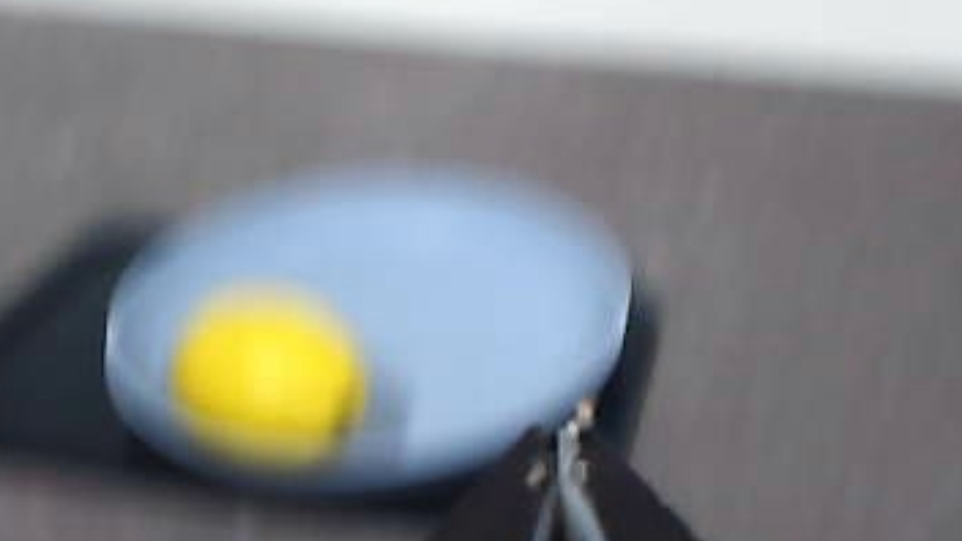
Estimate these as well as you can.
How far apart, point to point, are the flat black tray at (6, 372) and the plate at (460, 285), in cm? Roughly is fine. Leave out the unit.
Answer: 18
Do you think the lemon or the flat black tray is closer to the camera?
Answer: lemon
What would you say the width of the lemon is, in cm? Roughly is fine. Leave out the unit.
Answer: 6
